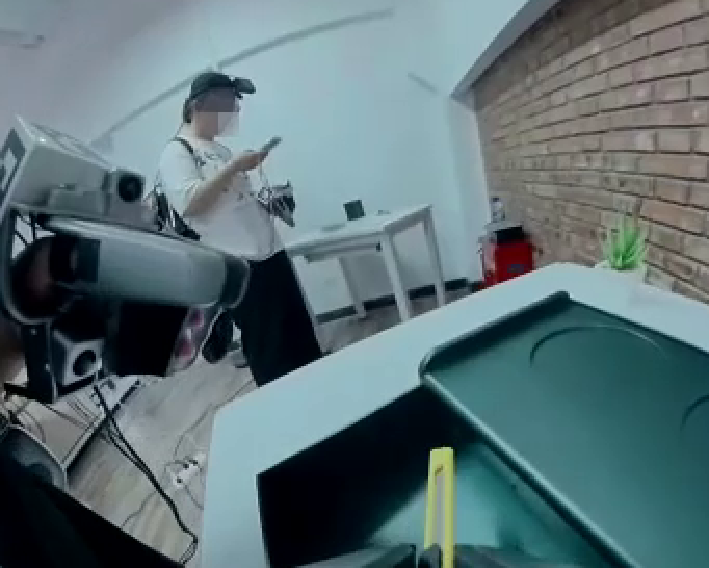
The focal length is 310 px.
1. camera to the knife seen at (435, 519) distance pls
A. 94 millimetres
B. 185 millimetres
A
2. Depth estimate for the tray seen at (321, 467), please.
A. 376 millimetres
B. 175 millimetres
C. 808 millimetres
B
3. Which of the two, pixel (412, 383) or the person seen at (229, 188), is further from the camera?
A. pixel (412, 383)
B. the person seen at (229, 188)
B
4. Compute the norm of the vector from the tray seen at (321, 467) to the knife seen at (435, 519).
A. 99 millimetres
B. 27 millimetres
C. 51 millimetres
A
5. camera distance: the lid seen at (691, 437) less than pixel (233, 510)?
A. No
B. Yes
B
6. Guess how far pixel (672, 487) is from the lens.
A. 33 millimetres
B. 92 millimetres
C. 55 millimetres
C
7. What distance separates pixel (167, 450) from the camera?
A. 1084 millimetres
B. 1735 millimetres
B
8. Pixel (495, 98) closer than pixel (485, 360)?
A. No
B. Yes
A
